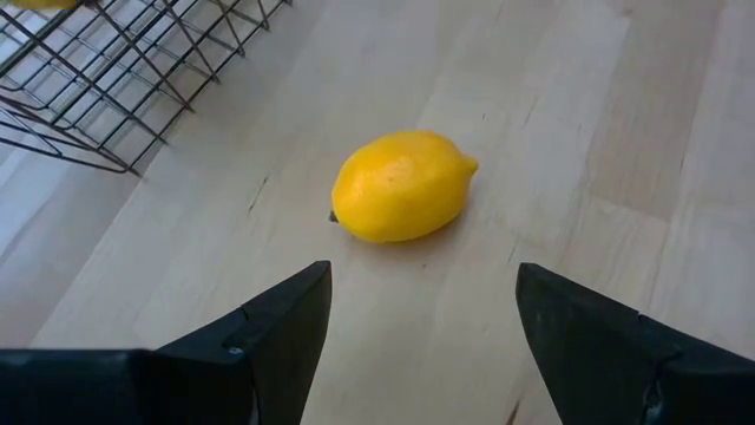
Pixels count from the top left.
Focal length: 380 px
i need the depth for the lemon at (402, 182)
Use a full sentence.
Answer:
Relative to the camera, the lemon at (402, 182) sits at a depth of 16.9 centimeters.
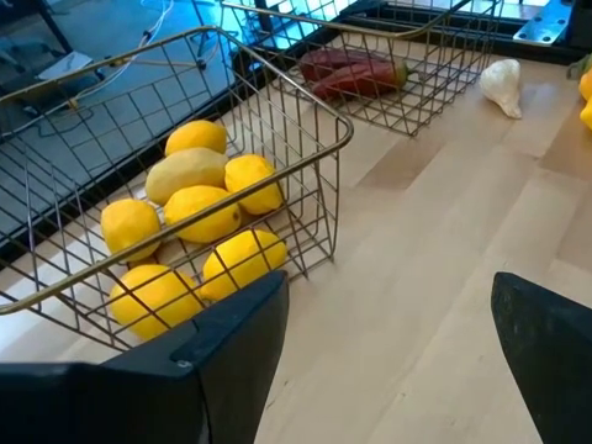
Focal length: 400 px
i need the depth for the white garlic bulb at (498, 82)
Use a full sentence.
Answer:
Relative to the camera, the white garlic bulb at (498, 82) sits at a depth of 43.7 centimeters.
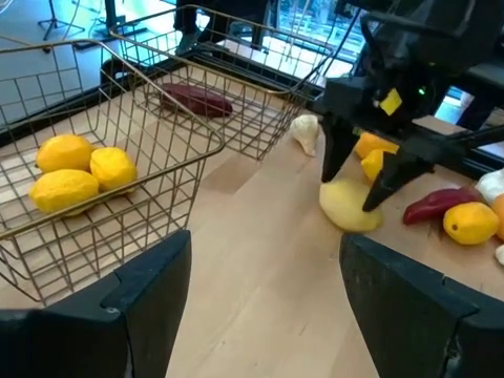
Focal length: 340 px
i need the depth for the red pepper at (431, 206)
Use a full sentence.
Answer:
Relative to the camera, the red pepper at (431, 206) sits at a depth of 43.5 centimeters.
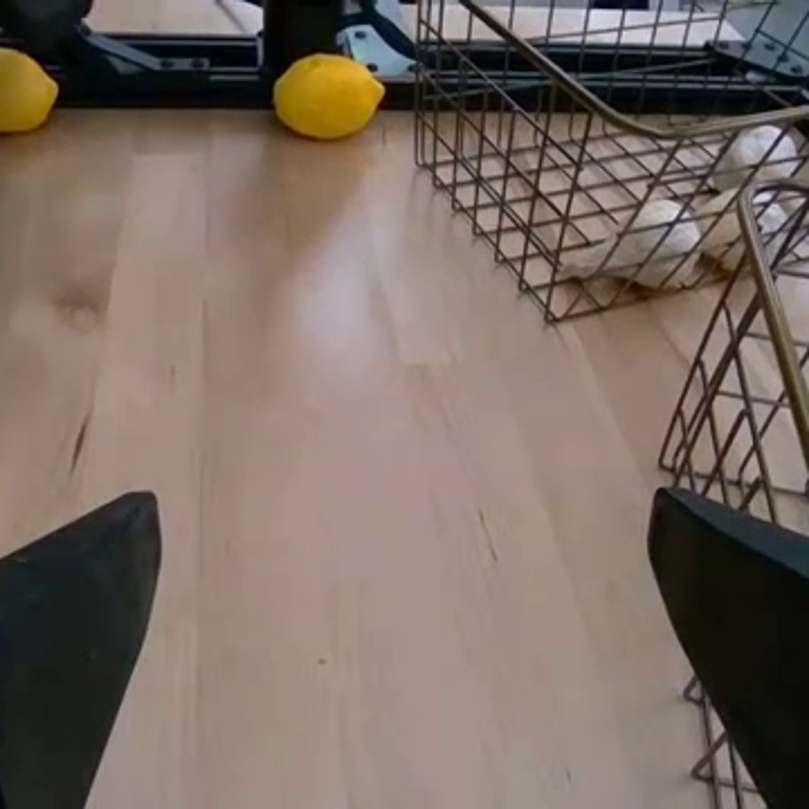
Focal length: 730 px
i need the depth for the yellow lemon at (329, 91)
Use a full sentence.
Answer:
Relative to the camera, the yellow lemon at (329, 91) sits at a depth of 46.6 centimeters.
